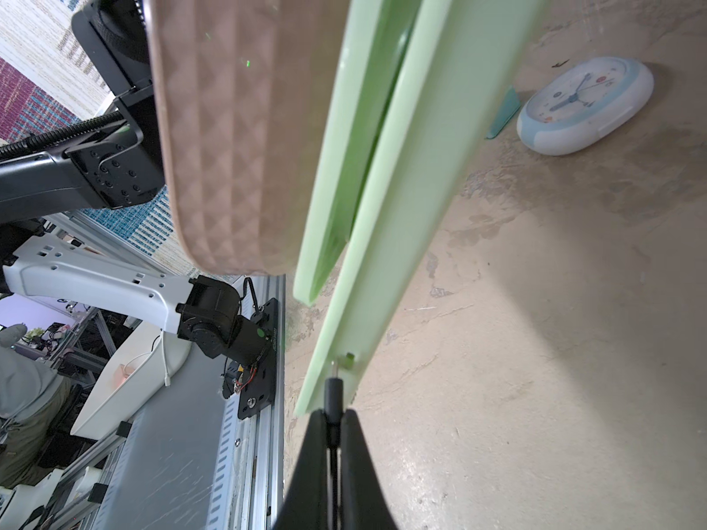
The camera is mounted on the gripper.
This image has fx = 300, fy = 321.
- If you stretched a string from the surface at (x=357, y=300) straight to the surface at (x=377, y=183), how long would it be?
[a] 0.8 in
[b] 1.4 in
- b
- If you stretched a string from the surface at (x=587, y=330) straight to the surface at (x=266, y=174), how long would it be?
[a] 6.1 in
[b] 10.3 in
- b
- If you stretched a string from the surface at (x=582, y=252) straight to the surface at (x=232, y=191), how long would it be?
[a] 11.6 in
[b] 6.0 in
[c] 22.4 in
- a
